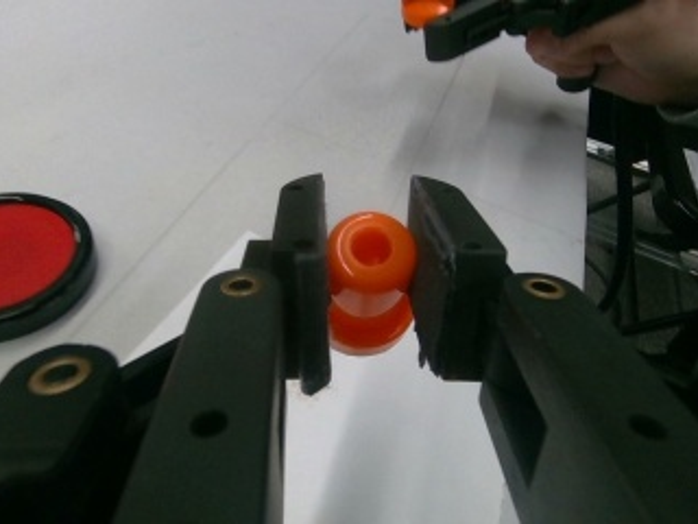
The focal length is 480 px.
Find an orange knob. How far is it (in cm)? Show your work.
Position in the image: (369, 243)
Opposite edges: (371, 212), (371, 352)
Size in pixels = 352 − 212 = 140 px
Real size ≈ 3.0 cm
Distance = focal length × real size ÷ size in pixels = 480 × 3.0 ÷ 140 = 10.3 cm
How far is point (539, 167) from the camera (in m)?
0.309
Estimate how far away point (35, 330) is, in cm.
18.1
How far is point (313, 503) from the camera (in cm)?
16.0
